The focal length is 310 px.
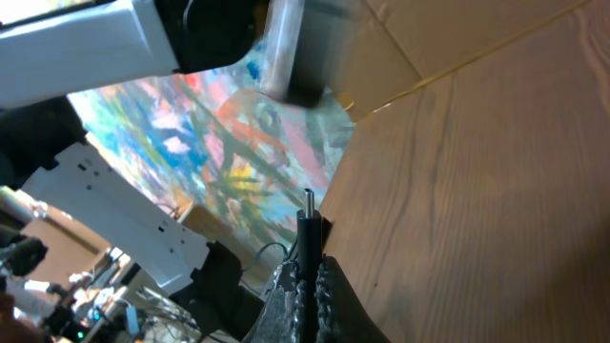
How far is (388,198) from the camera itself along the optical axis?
496 mm

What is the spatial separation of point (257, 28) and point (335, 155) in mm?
787

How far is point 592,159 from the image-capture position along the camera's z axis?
304mm

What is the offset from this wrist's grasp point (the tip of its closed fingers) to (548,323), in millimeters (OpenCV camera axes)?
(192, 85, 144)

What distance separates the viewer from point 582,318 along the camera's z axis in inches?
8.94

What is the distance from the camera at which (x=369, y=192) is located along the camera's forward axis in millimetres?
551

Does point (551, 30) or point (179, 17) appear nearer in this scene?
point (179, 17)

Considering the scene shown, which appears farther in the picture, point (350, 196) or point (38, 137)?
point (350, 196)

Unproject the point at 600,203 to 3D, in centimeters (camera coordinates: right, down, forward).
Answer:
(26.5, 3.0, 27.2)

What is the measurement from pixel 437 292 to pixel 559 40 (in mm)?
438

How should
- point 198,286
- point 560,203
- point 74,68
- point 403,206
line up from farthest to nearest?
point 403,206 → point 198,286 → point 560,203 → point 74,68

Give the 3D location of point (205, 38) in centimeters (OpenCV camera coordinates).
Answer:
(-6.3, -8.6, 20.2)

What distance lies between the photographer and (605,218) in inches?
10.27

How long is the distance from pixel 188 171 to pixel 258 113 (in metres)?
0.646

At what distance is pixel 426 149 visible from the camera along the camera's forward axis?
518 millimetres

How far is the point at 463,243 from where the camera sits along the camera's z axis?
0.341 m

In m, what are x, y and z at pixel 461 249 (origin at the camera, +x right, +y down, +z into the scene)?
(0.176, 0.087, 0.338)

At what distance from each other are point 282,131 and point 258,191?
16.43 inches

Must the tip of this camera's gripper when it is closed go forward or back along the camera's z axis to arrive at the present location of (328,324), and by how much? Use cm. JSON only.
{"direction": "back", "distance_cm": 3.4}

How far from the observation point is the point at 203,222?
1766 millimetres

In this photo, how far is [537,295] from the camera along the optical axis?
257 mm

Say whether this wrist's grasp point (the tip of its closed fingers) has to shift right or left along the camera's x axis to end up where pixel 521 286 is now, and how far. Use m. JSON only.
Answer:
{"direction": "right", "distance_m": 0.194}

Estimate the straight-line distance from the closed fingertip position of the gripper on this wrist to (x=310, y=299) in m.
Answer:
0.021

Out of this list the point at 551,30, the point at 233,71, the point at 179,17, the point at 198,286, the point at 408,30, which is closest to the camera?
the point at 179,17

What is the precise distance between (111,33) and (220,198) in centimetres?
137.6

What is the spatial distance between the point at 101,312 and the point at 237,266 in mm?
1231

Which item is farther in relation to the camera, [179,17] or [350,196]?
[350,196]
